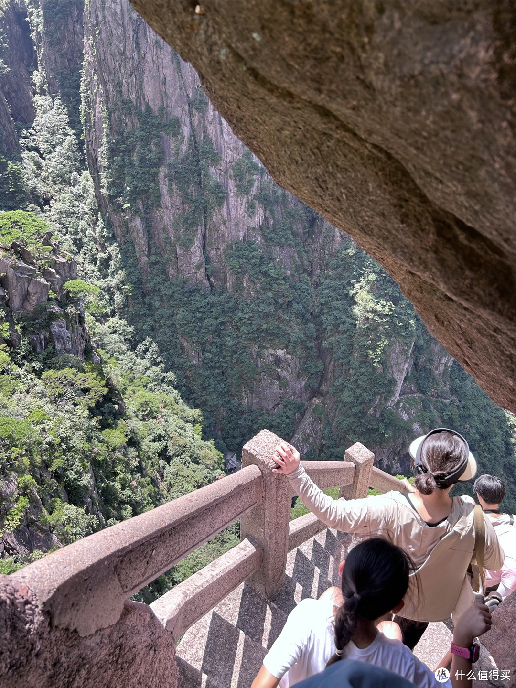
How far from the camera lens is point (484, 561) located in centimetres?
174

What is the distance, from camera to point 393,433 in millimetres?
24516

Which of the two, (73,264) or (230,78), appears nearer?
(230,78)

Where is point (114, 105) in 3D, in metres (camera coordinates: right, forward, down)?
(-9.31, 26.86, -15.53)

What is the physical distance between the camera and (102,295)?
1057 inches

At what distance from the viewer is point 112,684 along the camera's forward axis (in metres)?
1.36

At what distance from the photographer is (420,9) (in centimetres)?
71

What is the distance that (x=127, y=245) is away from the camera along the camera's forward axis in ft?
94.4

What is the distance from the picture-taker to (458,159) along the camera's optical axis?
845 millimetres

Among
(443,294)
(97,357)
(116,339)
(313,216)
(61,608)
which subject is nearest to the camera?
(61,608)

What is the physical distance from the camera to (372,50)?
803 mm

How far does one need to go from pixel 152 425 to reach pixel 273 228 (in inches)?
659

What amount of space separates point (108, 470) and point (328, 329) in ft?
59.6

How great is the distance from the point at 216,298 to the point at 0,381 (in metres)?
18.3

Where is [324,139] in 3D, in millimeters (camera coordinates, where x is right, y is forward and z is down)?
(200, 1239, -613)

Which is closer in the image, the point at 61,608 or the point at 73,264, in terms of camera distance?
the point at 61,608

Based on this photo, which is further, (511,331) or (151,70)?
(151,70)

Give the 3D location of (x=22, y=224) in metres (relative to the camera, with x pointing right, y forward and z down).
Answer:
(-8.97, 15.70, -4.54)

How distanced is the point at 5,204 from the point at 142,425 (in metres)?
18.1

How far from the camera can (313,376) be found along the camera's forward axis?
28031 mm

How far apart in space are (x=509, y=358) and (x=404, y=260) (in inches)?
21.9

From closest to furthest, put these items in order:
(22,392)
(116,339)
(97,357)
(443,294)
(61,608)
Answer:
(61,608) < (443,294) < (22,392) < (97,357) < (116,339)

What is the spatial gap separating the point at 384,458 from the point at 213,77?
25.8 metres
